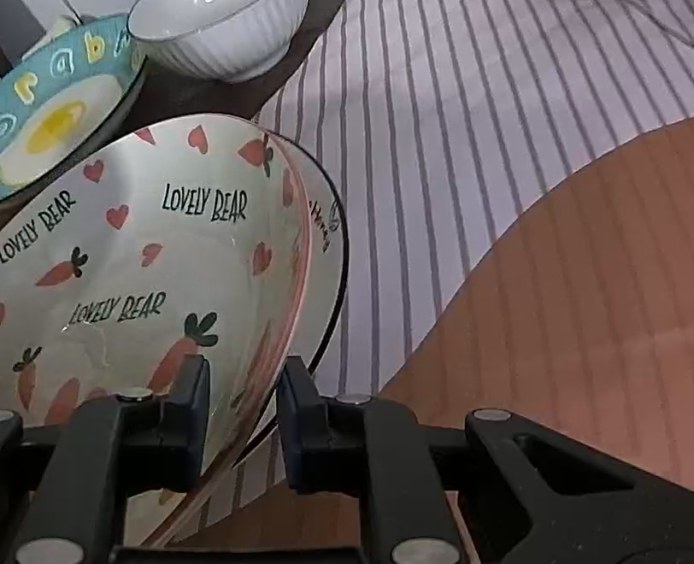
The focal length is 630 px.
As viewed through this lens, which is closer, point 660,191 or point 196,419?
point 196,419

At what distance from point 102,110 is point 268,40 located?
14.3cm

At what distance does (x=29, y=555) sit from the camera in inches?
2.13

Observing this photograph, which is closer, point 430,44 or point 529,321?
point 529,321

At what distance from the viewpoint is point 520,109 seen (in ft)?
0.903

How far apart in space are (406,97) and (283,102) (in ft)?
0.233

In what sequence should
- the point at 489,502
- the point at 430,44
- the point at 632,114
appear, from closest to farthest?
the point at 489,502 < the point at 632,114 < the point at 430,44

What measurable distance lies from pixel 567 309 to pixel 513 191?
5.9 cm

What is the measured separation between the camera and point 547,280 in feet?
0.735

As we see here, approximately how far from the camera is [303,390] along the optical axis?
0.368 feet

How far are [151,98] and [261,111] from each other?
9.9cm

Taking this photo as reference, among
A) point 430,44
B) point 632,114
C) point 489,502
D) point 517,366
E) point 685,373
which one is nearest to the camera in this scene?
point 489,502

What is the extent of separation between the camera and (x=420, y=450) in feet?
0.278

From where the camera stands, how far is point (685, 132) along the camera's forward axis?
0.237 meters

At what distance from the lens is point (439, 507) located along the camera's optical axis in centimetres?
7.0

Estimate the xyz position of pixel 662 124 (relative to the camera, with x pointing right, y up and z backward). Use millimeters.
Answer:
(137, 63, -244)

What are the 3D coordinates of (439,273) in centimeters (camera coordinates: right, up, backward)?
(3.5, 0.3, -24.3)

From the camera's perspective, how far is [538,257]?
0.758ft

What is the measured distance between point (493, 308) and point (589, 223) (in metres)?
0.050

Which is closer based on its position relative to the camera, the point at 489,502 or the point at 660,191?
the point at 489,502

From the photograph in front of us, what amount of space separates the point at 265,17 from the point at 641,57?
0.193m

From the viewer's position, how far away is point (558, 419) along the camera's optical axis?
195mm

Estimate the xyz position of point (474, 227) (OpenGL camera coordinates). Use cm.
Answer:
(5.1, 2.1, -24.9)
